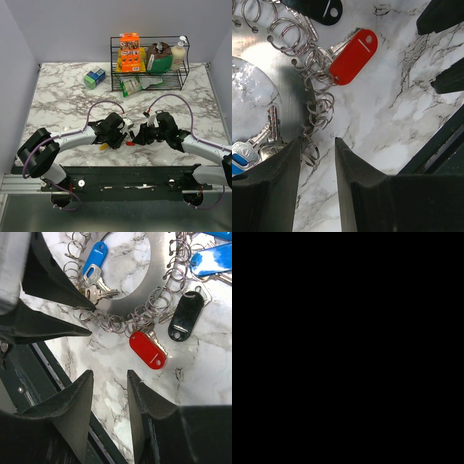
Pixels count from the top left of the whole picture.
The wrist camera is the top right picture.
Where's the red key @ <356, 56> relative to the claw, left or right?
=> Right
How far forward must the end effector still travel before its fingertips come level with the black key @ <315, 8>?
=> Approximately 65 mm
How far ahead of your fingertips is the red key @ <356, 56>, counting only the way the gripper faces?
=> Approximately 52 mm
